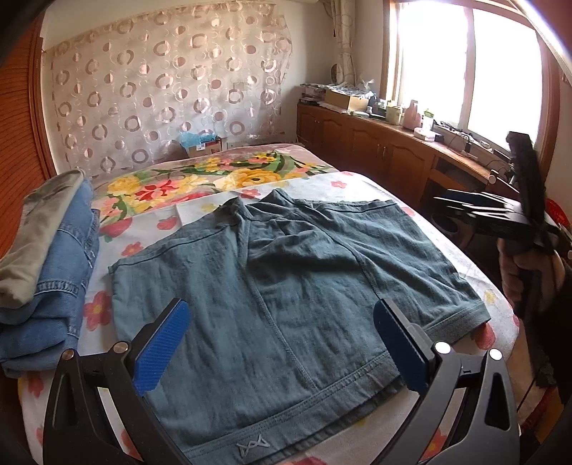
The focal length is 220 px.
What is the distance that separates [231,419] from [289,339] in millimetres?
87

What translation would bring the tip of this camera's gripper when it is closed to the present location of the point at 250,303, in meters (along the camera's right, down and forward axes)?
(-0.029, 0.026, 0.078)

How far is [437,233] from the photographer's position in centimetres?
30.8

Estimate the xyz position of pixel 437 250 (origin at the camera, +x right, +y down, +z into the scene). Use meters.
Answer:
(0.234, 0.013, 0.269)

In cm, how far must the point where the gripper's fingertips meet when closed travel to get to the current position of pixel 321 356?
8.2

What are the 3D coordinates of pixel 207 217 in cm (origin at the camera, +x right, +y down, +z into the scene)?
(-10.9, -3.6, 31.8)

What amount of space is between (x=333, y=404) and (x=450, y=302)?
0.18 metres

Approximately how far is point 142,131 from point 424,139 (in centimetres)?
213.9

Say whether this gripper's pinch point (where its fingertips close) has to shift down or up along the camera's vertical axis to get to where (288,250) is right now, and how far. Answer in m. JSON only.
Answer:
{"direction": "up", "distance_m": 0.024}

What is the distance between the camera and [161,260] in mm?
248

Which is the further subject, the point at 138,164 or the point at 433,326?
the point at 138,164

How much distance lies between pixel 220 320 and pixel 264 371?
2.49 inches

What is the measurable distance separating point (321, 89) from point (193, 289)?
206.2cm

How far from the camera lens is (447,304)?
19.8cm

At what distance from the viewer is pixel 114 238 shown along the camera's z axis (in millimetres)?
281

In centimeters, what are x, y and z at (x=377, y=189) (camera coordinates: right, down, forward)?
(19.7, -10.6, 41.1)

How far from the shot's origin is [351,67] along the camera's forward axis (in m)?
1.52

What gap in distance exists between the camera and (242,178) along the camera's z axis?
1.04 meters

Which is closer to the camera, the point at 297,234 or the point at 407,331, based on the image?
the point at 407,331

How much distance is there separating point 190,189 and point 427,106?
166.8cm

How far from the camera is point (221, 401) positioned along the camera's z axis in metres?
0.13

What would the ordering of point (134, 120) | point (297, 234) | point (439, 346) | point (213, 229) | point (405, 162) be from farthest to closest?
point (134, 120)
point (405, 162)
point (213, 229)
point (297, 234)
point (439, 346)

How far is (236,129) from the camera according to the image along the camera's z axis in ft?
6.04

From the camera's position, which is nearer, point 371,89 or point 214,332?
point 214,332

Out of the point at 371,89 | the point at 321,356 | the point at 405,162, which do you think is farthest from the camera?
the point at 371,89

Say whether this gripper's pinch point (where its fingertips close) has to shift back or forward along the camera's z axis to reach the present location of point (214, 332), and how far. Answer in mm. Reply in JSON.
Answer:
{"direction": "forward", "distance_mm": 51}

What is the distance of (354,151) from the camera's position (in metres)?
1.54
